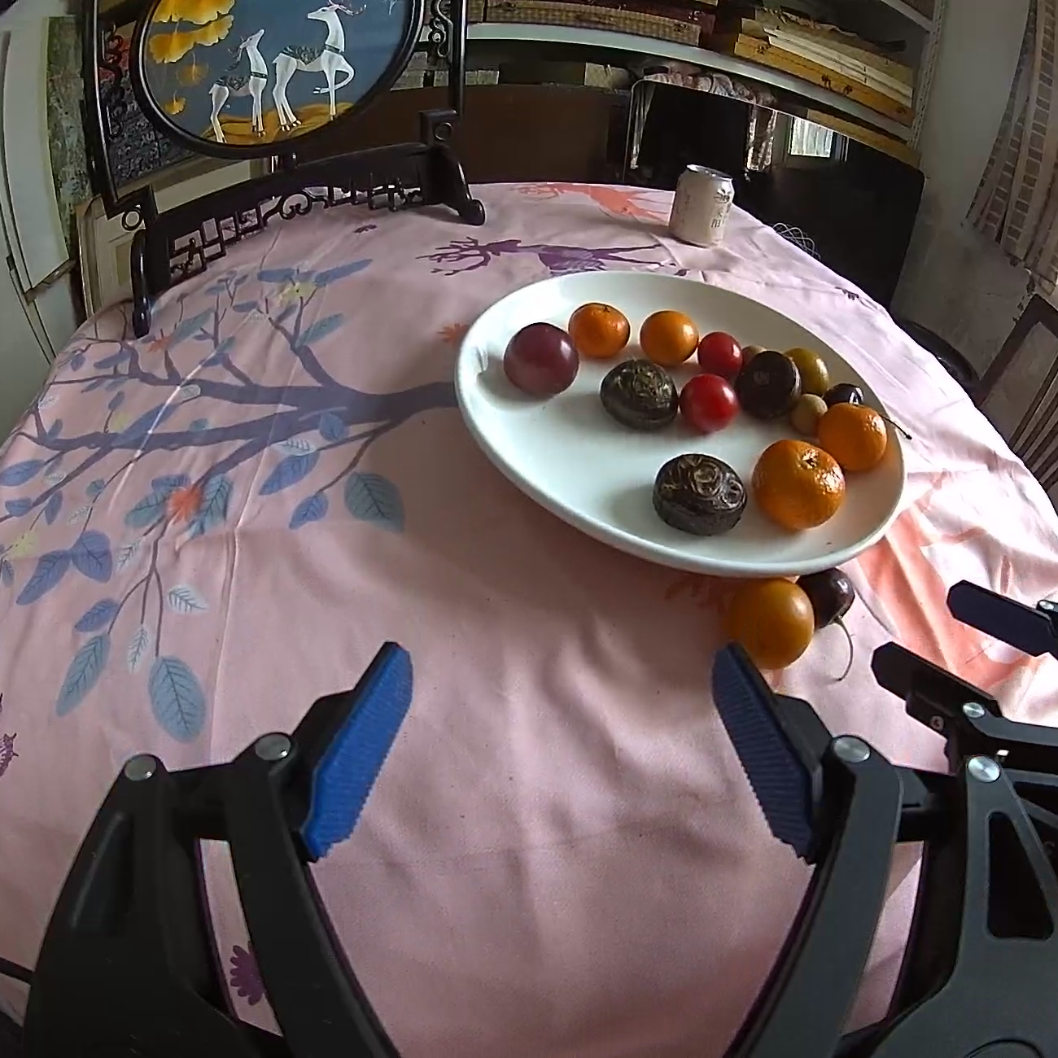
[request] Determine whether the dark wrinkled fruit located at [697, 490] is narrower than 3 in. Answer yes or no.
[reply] yes
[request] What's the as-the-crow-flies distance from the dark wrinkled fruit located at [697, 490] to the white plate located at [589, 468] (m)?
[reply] 0.057 m
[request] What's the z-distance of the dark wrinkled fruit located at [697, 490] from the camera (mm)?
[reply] 208 mm
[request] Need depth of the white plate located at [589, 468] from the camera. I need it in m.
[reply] 0.241 m
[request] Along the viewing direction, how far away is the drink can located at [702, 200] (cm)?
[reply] 45.7 cm
